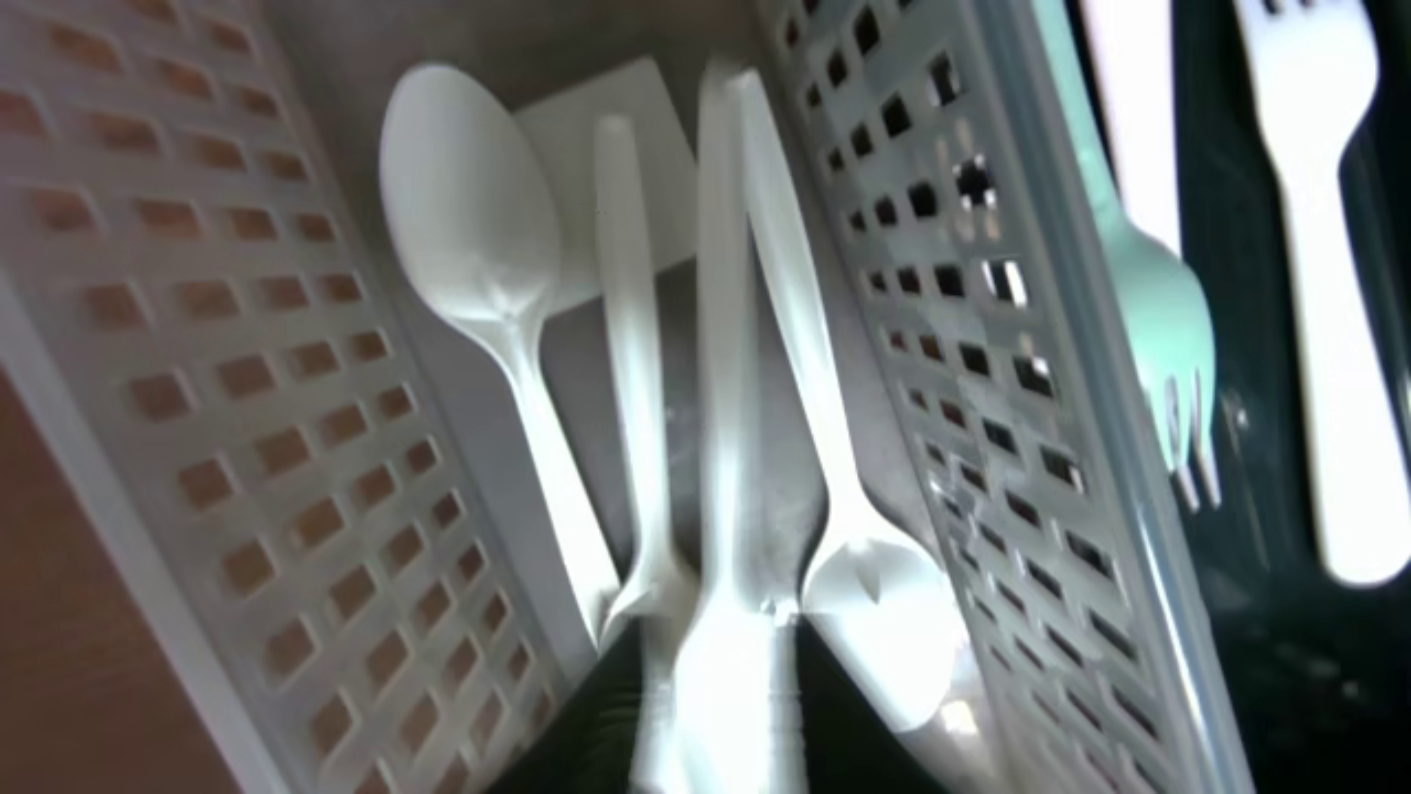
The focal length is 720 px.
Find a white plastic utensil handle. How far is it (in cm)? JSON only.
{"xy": [1354, 437], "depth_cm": 17.1}
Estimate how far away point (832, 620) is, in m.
0.181
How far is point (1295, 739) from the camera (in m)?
0.189
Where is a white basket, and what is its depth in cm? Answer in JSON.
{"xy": [212, 367], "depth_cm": 11.0}
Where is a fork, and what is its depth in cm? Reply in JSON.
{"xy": [1310, 47], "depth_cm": 15.2}
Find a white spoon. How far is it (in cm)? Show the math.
Pixel: (468, 201)
Opposite edges: (422, 68), (604, 614)
Size in pixels = sqrt((604 - 422)**2 + (614 - 68)**2) = 576 px
Real size ~ 13.4 cm
Depth = focal length * real size / size in pixels = 720 * 13.4 / 576 = 16.8 cm
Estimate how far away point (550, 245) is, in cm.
16.8
